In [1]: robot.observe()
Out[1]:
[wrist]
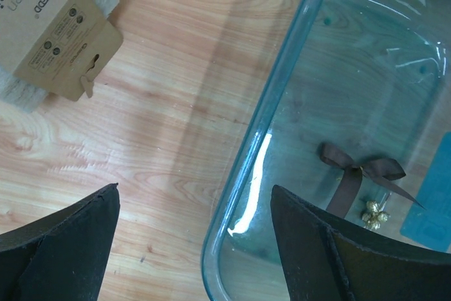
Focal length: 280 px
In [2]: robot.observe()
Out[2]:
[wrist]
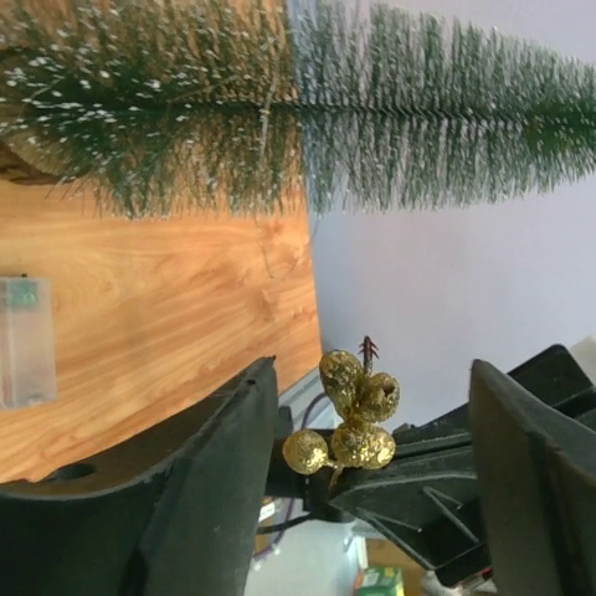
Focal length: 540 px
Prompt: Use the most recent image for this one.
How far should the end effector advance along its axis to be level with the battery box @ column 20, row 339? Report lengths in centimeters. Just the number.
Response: 9.9

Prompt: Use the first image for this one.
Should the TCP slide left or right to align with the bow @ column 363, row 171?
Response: right

